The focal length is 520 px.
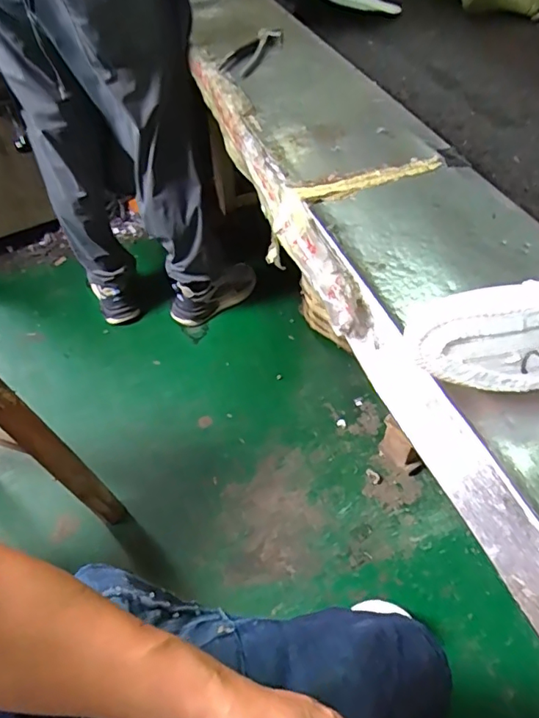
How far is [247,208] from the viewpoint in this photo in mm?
1742

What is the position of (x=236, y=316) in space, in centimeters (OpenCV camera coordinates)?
(-9.3, -12.0, 149.3)

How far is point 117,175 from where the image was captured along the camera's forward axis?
4.314ft

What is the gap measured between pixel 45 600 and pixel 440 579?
85.6cm

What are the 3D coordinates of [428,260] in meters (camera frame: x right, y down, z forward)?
(0.163, -0.101, 0.537)

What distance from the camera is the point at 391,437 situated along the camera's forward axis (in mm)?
1157

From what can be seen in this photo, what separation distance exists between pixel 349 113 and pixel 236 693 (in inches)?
28.54

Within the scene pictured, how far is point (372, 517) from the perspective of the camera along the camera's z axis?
1.082m

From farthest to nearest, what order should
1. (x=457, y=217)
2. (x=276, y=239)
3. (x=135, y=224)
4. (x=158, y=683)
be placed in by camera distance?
1. (x=135, y=224)
2. (x=276, y=239)
3. (x=457, y=217)
4. (x=158, y=683)

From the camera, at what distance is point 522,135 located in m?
0.797

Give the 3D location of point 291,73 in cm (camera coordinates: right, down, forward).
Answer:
(3.8, -48.2, 88.5)

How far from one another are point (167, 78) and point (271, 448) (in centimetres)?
79.1

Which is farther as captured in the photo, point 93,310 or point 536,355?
point 93,310

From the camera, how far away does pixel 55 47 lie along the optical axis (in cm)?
91.6

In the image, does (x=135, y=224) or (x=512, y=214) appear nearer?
(x=512, y=214)

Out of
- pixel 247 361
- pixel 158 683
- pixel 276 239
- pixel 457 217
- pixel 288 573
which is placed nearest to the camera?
pixel 158 683

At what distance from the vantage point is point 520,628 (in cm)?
95.0

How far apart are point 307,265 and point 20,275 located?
4.147 ft

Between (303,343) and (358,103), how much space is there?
2.439ft

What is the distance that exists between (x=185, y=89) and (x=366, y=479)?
2.884 ft

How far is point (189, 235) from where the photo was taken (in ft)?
4.112

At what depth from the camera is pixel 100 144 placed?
117.7 centimetres

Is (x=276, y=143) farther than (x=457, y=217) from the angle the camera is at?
Yes
